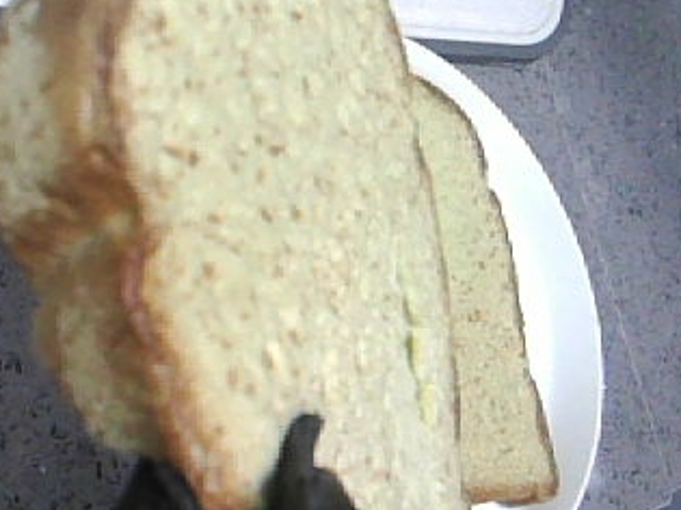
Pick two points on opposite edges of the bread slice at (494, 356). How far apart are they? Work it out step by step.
Physical size ≈ 12.9 cm
Endpoints: (464, 114), (513, 502)
Size in pixels = sqrt((513 - 464)^2 + (502 - 114)^2) = 391 px
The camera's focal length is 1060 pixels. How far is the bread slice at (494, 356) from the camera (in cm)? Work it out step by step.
Depth = focal length * physical size / size in pixels = 1060 * 12.9 / 391 = 35.0 cm
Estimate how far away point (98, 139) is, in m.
0.105
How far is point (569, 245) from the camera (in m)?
0.375
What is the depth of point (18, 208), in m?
0.114
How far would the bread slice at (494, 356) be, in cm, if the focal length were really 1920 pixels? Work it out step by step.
Depth = focal length * physical size / size in pixels = 1920 * 12.9 / 391 = 63.3 cm
